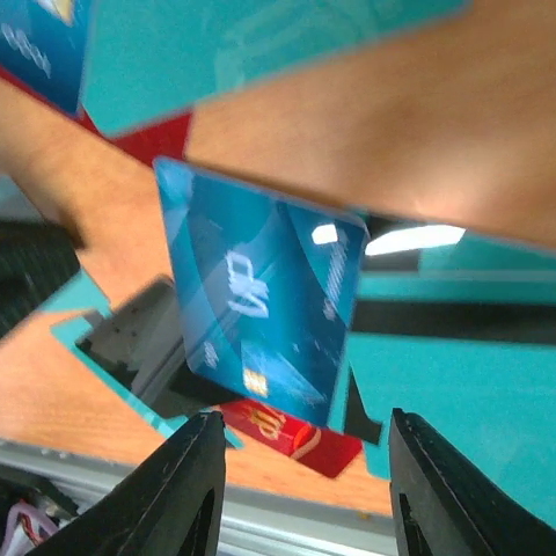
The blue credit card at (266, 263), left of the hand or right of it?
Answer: left
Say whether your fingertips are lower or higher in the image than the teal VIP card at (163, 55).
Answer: lower
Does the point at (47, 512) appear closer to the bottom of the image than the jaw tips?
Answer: yes
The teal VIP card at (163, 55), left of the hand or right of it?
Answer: left
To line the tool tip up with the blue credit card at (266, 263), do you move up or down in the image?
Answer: up
